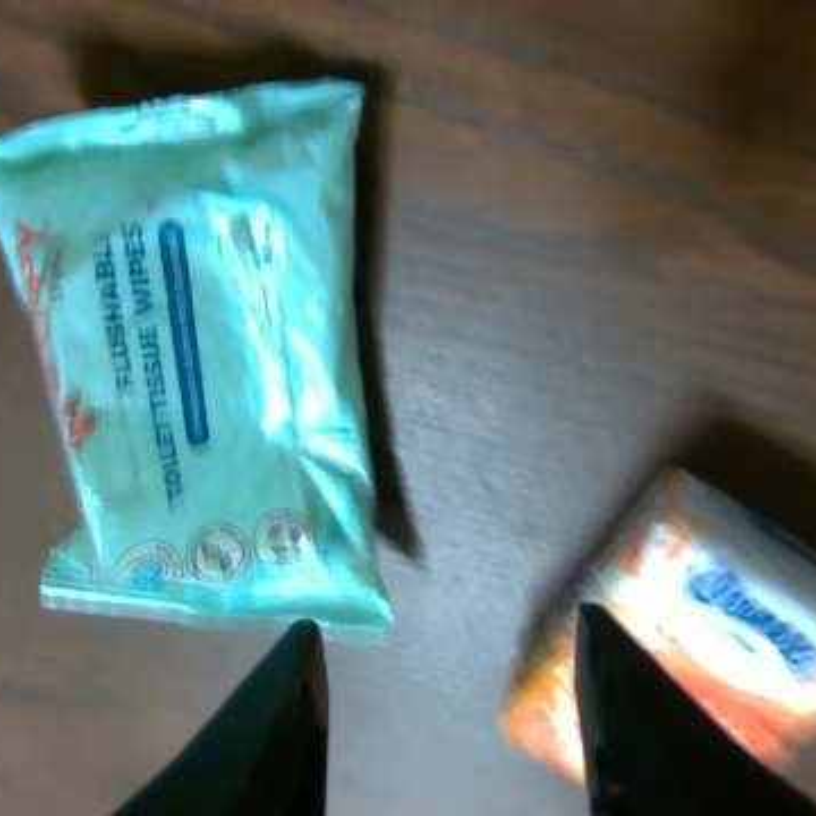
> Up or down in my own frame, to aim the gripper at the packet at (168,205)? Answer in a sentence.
In the end effector's frame, pointing straight at the packet at (168,205) requires the gripper to move up.
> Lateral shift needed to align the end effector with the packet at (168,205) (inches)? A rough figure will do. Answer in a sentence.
Measured sideways from the fingers, the position of the packet at (168,205) is 2 in left.
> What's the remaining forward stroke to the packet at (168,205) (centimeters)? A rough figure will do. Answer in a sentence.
Counting only the direction the gripper points, the packet at (168,205) is ahead of the jaw tips by 7 cm.
